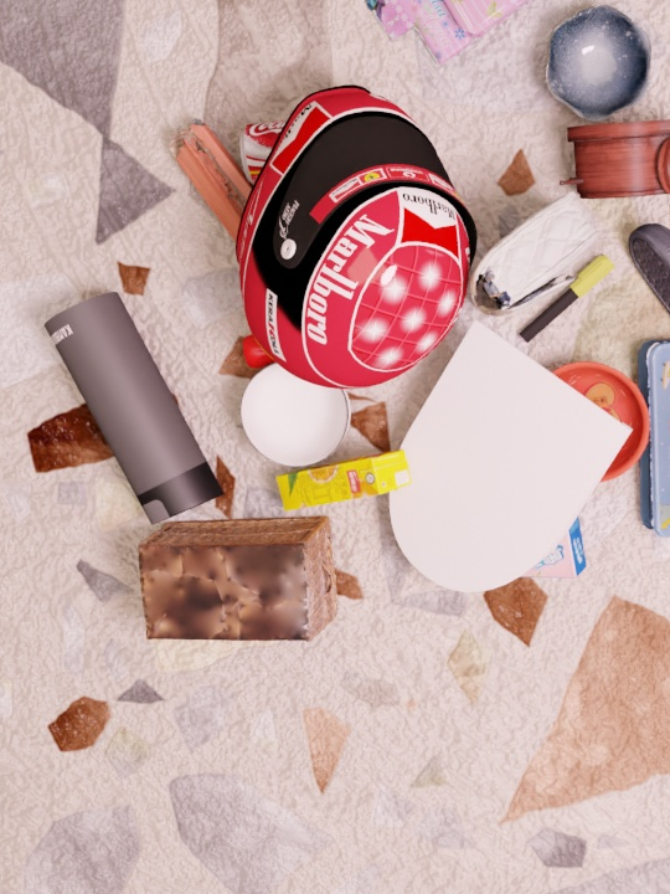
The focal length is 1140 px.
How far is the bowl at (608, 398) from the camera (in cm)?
120.1
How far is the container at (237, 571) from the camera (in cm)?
121.0
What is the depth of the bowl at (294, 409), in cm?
120.8
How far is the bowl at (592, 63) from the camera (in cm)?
115.6
